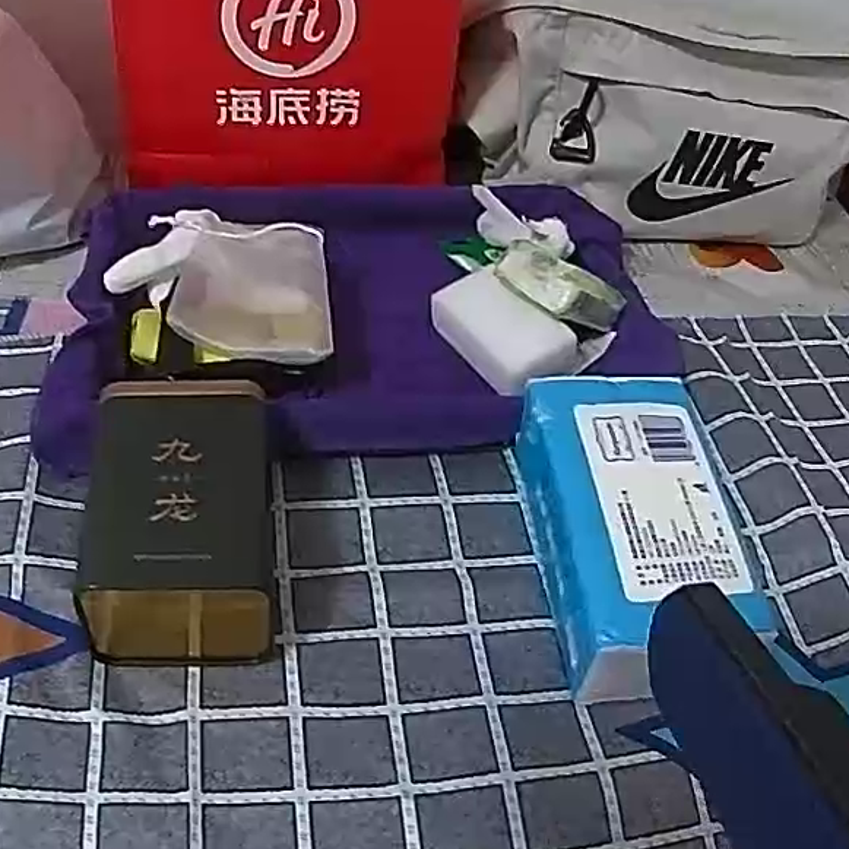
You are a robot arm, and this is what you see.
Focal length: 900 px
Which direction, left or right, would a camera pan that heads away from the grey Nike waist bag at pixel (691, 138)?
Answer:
left
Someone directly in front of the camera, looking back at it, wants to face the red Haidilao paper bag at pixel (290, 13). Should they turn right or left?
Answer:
right
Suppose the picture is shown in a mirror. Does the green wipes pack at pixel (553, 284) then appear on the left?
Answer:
yes
